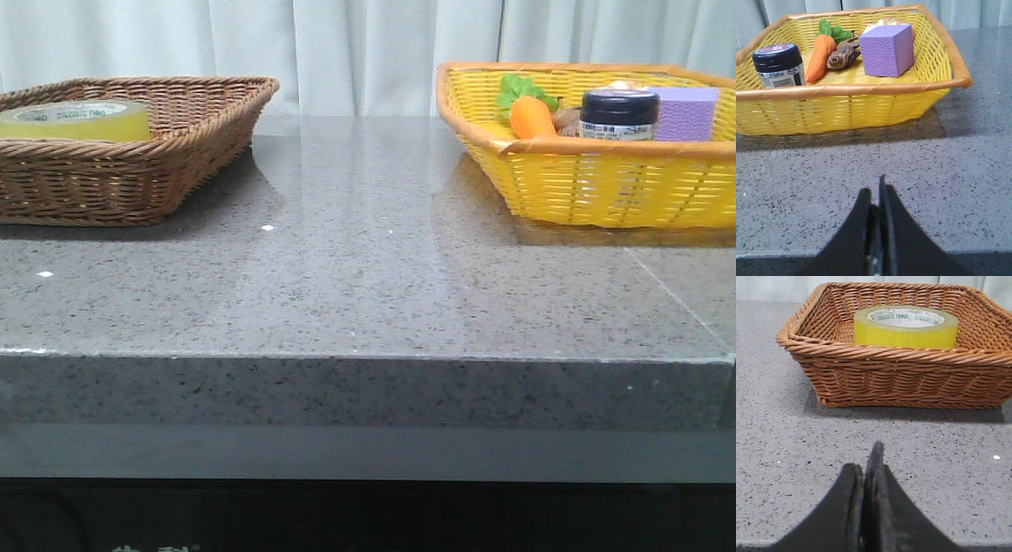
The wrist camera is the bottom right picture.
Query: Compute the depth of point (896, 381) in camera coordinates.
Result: 0.29 m.
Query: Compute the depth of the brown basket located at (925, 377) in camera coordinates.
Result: 0.28 m.
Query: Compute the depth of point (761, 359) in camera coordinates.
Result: 0.42 m.
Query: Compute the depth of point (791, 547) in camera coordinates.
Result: 0.06 m.
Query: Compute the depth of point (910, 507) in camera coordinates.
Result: 0.08 m.
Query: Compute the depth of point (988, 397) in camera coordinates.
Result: 0.31 m.
